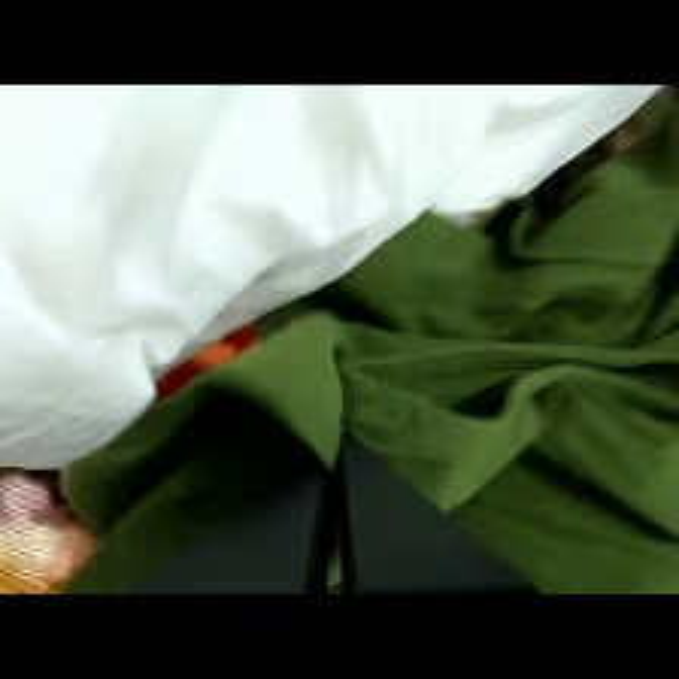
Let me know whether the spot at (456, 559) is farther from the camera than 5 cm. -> Yes
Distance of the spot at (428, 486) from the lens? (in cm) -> 19.1 cm
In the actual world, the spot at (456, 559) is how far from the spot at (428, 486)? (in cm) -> 7.2 cm
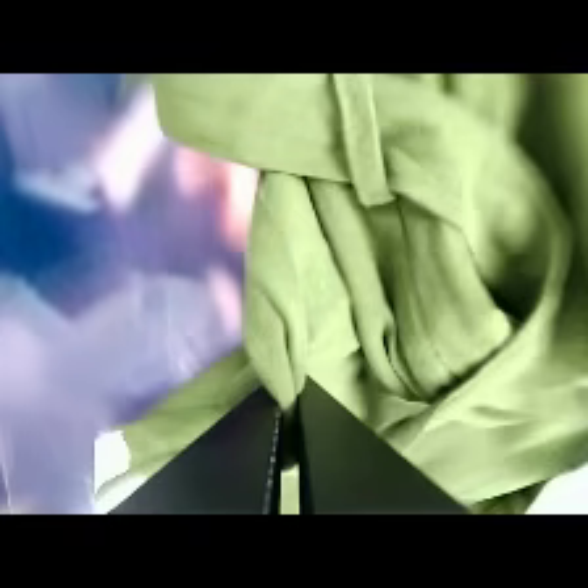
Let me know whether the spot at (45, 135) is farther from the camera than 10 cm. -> Yes
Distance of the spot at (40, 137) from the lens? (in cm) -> 21.5 cm
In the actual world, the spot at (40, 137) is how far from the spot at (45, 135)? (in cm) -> 0.2 cm
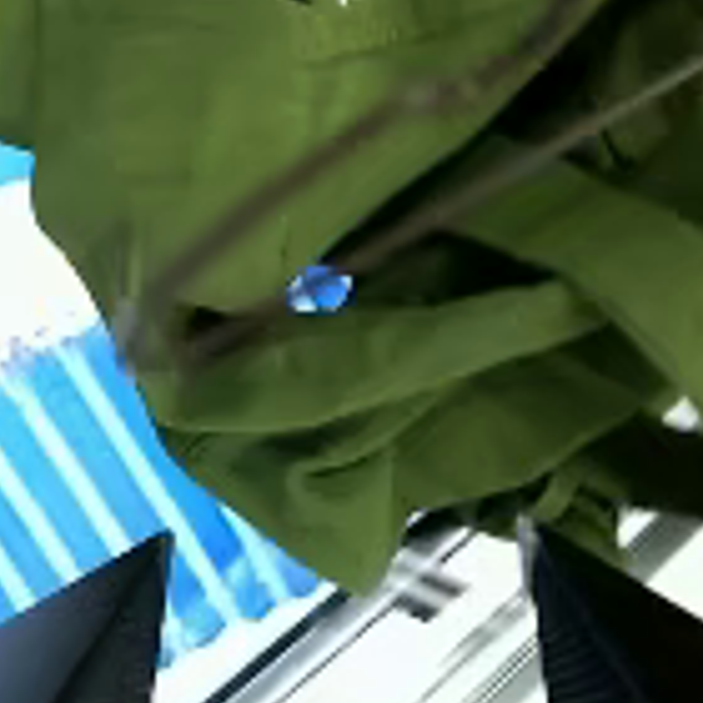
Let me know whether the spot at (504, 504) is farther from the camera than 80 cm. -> No
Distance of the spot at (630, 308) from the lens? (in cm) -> 28.7 cm
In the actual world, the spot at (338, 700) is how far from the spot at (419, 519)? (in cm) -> 6.5 cm
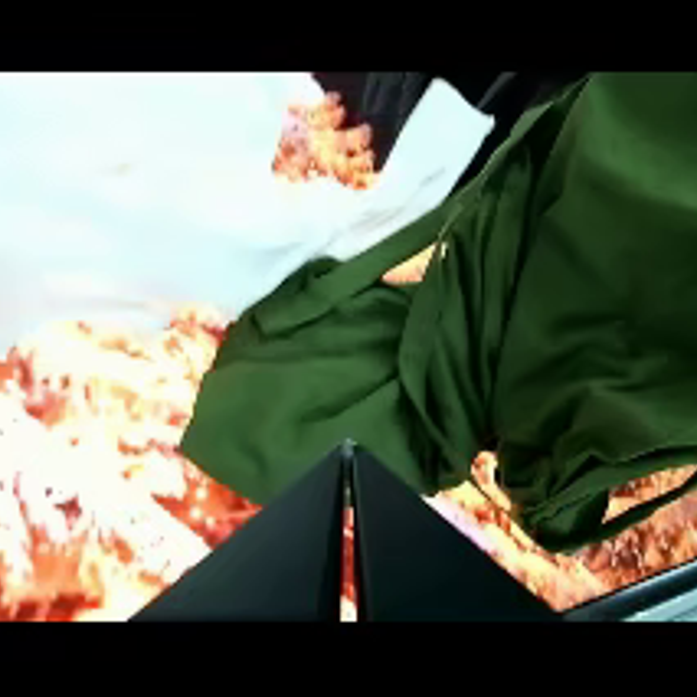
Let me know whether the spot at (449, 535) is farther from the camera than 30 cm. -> No
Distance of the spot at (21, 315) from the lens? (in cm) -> 55.0 cm
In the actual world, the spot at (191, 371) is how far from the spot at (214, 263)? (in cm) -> 8.8 cm
